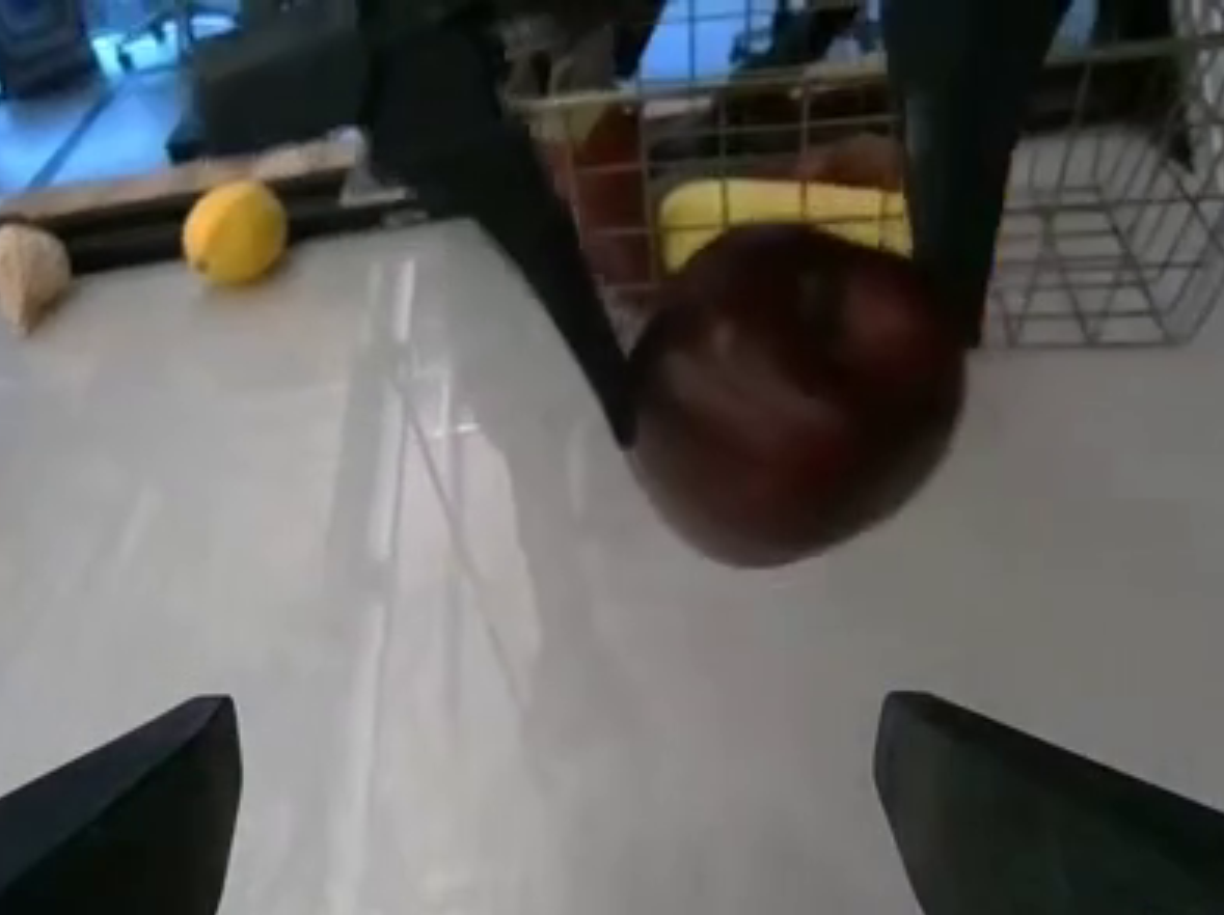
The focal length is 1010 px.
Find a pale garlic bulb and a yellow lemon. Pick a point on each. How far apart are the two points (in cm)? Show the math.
Pale garlic bulb: pixel (29, 275), depth ~ 58.1 cm
Yellow lemon: pixel (238, 222), depth ~ 55.8 cm
Difference in the image plane ~ 12.8 cm
Depth difference = 58.1 - 55.8 = 2.3 cm
Straight-line distance = sqrt(difference in the image plane**2 + depth difference**2) = sqrt(12.8**2 + 2.3**2) = 13.0 cm
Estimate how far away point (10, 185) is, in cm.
324.5
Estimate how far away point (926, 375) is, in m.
0.185
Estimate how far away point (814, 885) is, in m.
0.253
